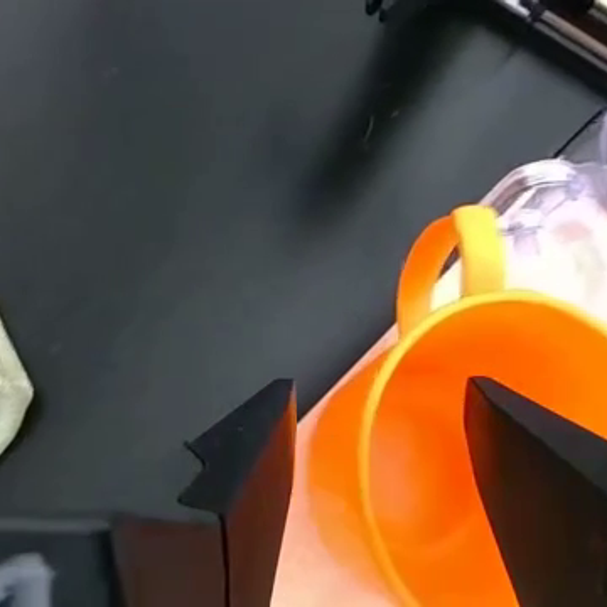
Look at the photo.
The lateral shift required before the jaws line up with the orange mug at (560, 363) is 57 millimeters right.
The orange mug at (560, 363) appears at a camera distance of 156 millimeters.
